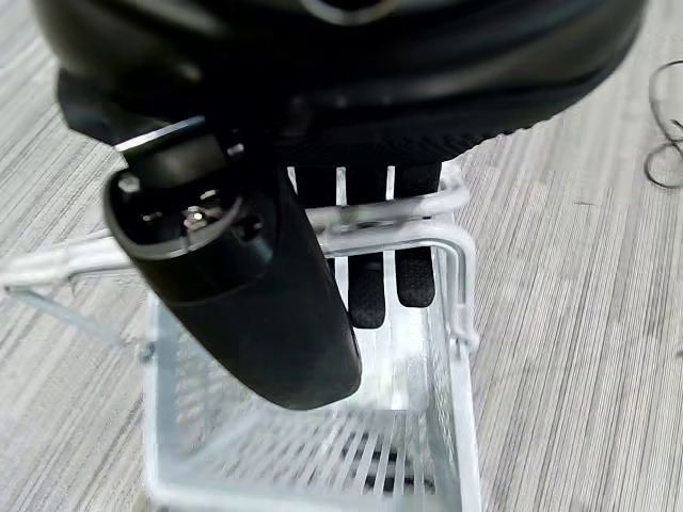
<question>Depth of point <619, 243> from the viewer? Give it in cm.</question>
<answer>69.4 cm from the camera.</answer>
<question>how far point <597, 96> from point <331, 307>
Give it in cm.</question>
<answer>Roughly 110.8 cm.</answer>
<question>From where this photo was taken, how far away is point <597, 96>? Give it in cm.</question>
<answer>I'd say 83.5 cm.</answer>
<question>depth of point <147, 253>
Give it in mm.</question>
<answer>57 mm from the camera.</answer>
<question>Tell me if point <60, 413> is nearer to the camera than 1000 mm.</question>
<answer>yes</answer>
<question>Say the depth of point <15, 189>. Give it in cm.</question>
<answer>About 81.3 cm.</answer>
